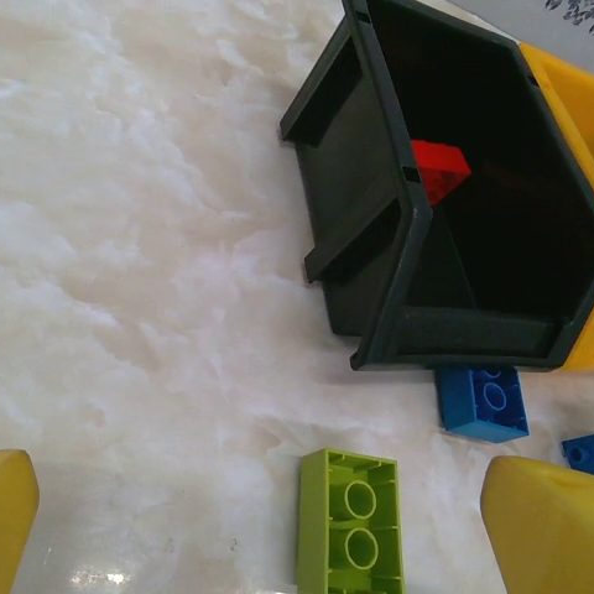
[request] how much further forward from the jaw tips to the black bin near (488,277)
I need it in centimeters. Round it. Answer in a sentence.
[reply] The approach depth from the fingertips to the black bin near (488,277) is about 18 centimeters.
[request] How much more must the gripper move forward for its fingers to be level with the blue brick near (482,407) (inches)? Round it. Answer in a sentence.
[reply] The approach depth from the fingertips to the blue brick near (482,407) is about 4 inches.
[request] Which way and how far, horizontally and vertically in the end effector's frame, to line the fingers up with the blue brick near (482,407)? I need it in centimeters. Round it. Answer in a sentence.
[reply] To center the blue brick near (482,407) on the tool axis, the gripper moves 10 centimeters right and 7 centimeters down.
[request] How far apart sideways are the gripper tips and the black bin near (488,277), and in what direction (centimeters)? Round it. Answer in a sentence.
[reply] Measured left/right from the fingertips, the black bin near (488,277) sits 13 centimeters right.
